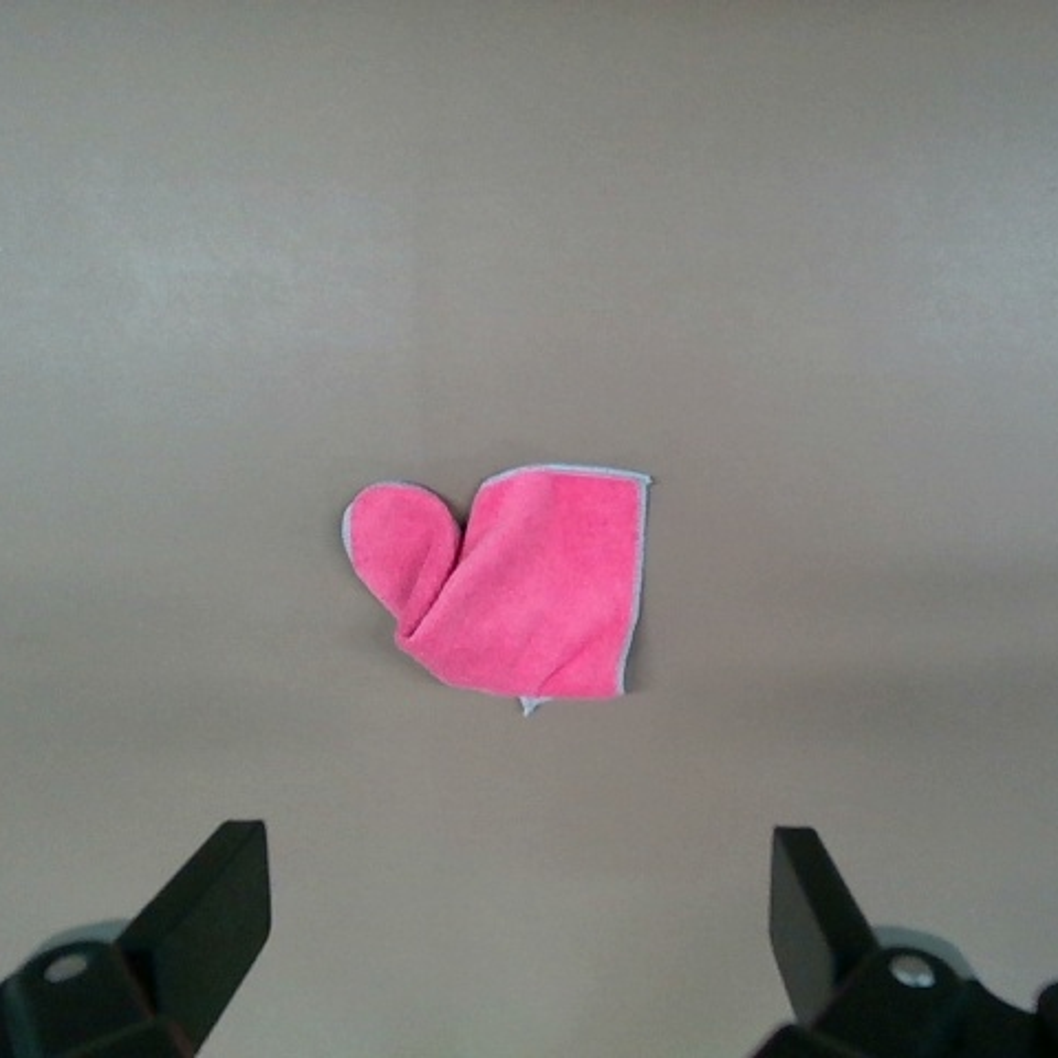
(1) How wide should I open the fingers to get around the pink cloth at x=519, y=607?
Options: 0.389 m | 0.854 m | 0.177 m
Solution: 0.177 m
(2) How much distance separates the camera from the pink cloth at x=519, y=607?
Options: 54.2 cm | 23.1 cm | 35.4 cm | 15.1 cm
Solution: 54.2 cm
